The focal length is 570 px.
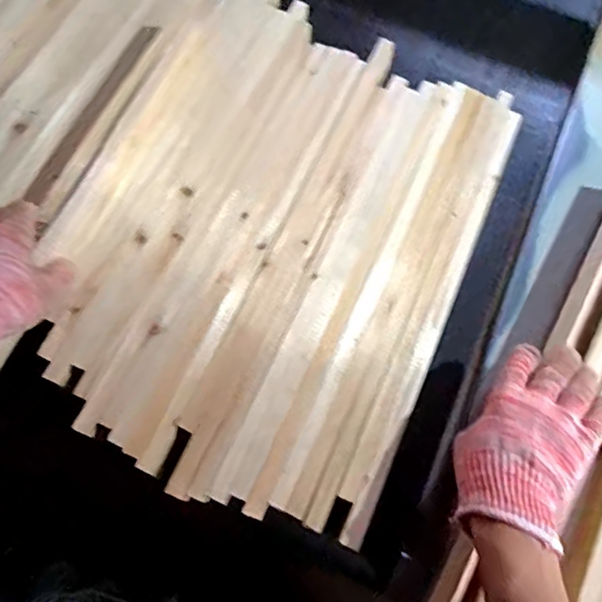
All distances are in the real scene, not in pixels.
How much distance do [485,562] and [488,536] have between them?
0.058 ft

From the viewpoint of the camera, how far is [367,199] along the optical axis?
59.7cm

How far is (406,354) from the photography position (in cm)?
54.4

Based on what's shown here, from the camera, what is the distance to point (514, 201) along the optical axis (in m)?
0.647

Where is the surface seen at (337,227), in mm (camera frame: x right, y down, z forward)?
(37, -76, 587)

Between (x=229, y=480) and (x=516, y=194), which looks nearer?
(x=229, y=480)

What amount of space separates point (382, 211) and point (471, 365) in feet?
0.594

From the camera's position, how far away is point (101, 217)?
1.872 feet

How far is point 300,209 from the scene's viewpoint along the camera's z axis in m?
0.590

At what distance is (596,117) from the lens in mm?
684

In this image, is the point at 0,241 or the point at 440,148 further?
the point at 440,148

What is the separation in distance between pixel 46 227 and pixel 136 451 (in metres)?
0.223

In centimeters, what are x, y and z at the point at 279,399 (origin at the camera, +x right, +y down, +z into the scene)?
(-2.0, 8.9, 52.0)

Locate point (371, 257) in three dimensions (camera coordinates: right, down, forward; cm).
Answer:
(7.1, -4.4, 57.5)

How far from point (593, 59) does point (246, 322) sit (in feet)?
1.777

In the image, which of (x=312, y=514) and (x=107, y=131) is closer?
(x=312, y=514)

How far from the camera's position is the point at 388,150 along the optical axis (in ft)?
2.036

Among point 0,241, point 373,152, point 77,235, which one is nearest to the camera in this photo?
point 0,241

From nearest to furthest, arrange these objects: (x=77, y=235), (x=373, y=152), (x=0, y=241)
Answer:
(x=0, y=241), (x=77, y=235), (x=373, y=152)

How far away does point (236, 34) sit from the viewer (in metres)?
0.666

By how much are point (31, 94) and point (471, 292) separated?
52.6 cm

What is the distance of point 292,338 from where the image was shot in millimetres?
543

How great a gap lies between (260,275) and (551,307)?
0.980 feet
